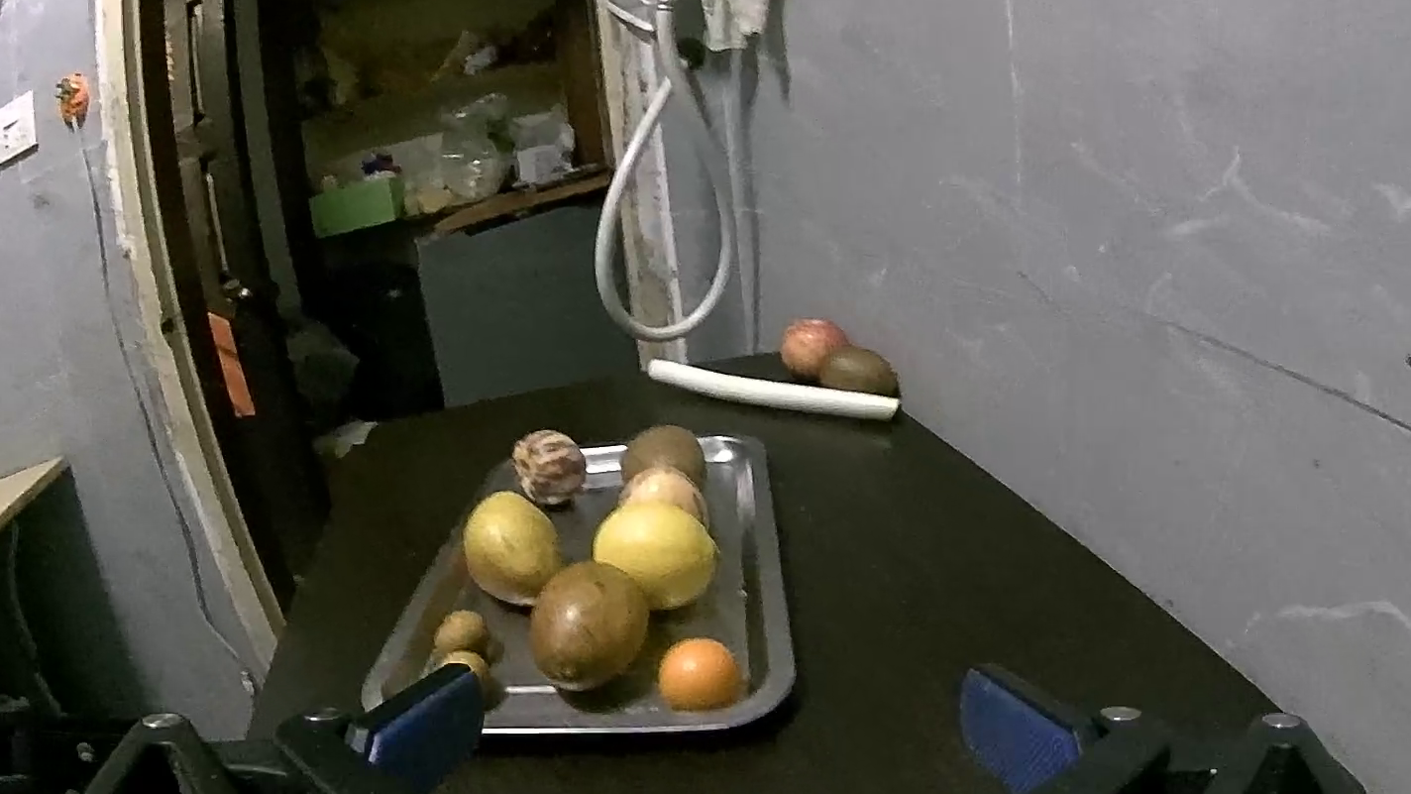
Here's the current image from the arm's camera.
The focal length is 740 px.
Input: Suppose an object were set at the exact midpoint of the kiwi and the brown round fruit located at (588, 623). Would it show up right of the kiwi in the image?
Output: no
Input: If I tell a helper to swap the white tube with the yellow-green mango, in which direction would they carry the yellow-green mango across the image, right or left?
Output: right
Input: Sweeping across the picture rightward, which of the yellow-green mango or the white tube gets touched last?
Output: the white tube
Input: As the camera sees it, on which side, right or left, is the red apple free to be touched without a sideways swipe also catching the brown round fruit located at (588, 623)?
Output: right
Input: If a fog effect that thickens with distance were added to this image, which of the yellow-green mango or the kiwi would look more washed out?
Output: the kiwi
Input: If the gripper traveled in a straight line from the camera to each object, which trip would be longer, the yellow-green mango or the white tube?
Output: the white tube
